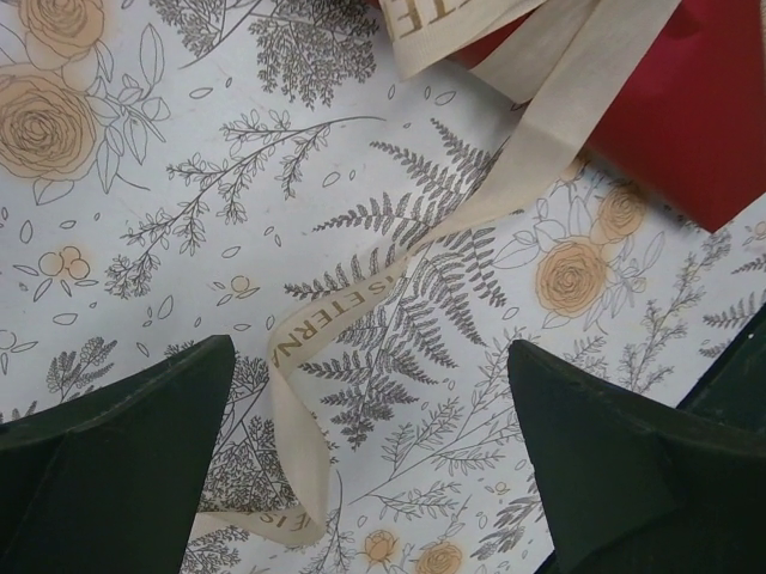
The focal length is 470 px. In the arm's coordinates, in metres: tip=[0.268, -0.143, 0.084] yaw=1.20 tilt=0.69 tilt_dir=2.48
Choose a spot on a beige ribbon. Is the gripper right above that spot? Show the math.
Beige ribbon: at (572, 54)
Spot straight below the gripper: (341, 305)
Gap right in the image ≈ 0.073 m
Gap up in the image ≈ 0.094 m
Image right, in the arm's axes = (cos(yaw), sin(yaw)) = (cos(1.20), sin(1.20)) = (0.362, 0.932)
Image up, in the arm's axes = (-sin(yaw), cos(yaw)) = (-0.932, 0.362)
Move = gap right * image right + gap up * image up = 0.073 * (0.362, 0.932) + 0.094 * (-0.932, 0.362) = (-0.061, 0.102) m
Target = tip + move = (0.268, -0.143) + (-0.061, 0.102) = (0.207, -0.041) m
Distance to move = sqrt((-0.061)^2 + 0.102^2) = 0.119 m
Lined up (within 0.02 m)? 0.119 >= 0.02, so no
